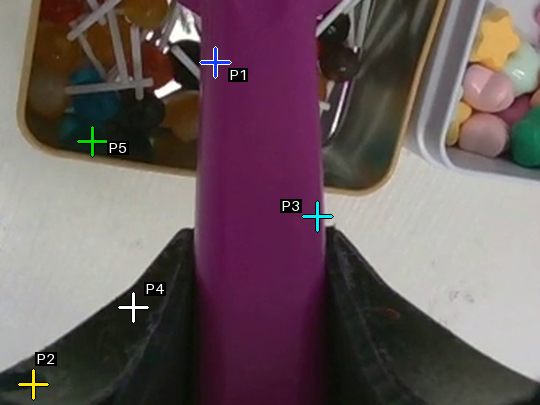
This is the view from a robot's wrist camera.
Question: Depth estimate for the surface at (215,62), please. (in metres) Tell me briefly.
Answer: Roughly 0.134 metres from the viewpoint.

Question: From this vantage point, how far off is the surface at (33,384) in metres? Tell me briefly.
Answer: Looks like 0.073 metres.

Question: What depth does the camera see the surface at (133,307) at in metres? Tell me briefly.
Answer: That's 0.101 metres.

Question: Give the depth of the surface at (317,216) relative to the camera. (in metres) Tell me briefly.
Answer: Looks like 0.123 metres.

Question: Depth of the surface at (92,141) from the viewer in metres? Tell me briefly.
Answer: Somewhere near 0.202 metres.

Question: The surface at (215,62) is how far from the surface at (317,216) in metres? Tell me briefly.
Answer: 0.036 metres

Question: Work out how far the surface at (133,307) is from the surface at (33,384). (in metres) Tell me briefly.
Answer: About 0.029 metres apart.

